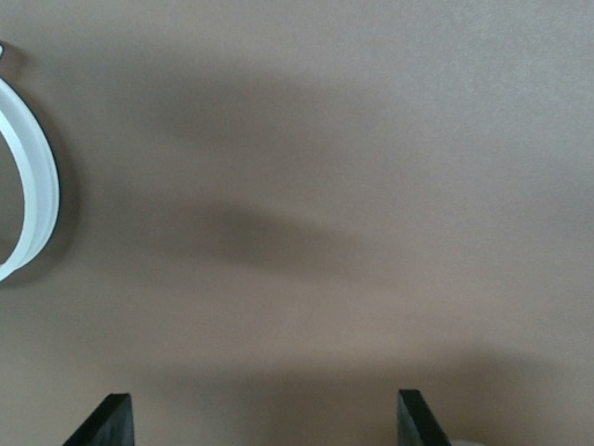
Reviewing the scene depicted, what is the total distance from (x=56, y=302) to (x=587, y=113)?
0.364 metres

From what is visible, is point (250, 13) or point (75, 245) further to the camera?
point (75, 245)

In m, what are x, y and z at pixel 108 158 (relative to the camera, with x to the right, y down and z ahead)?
(-0.119, -0.040, 0.282)

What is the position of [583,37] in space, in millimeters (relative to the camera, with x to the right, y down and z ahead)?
(151, -98, 237)

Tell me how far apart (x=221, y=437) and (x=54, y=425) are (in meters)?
0.140

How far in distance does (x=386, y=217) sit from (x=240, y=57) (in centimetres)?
12.8

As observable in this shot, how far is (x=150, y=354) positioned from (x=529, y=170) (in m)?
0.284

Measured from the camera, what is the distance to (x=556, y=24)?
0.236 m

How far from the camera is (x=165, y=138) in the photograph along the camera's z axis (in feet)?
0.901

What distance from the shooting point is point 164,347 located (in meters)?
0.325

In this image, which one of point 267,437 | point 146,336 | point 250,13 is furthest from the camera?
point 267,437

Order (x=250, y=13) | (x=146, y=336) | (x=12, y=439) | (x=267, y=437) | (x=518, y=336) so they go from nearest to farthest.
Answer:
1. (x=250, y=13)
2. (x=518, y=336)
3. (x=146, y=336)
4. (x=267, y=437)
5. (x=12, y=439)

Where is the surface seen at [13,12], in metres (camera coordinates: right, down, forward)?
(-0.164, -0.122, 0.258)

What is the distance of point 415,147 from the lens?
263 mm

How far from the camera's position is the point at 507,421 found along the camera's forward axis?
1.050ft

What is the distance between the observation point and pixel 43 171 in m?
0.276

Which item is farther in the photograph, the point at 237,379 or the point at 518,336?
the point at 237,379

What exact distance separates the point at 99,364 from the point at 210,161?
18.5 cm

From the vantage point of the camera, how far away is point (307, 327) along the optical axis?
12.18 inches

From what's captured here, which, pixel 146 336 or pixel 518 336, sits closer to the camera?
pixel 518 336

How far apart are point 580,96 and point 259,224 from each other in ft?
0.650

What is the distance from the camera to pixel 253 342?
0.317 meters

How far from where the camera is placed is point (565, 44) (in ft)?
0.784
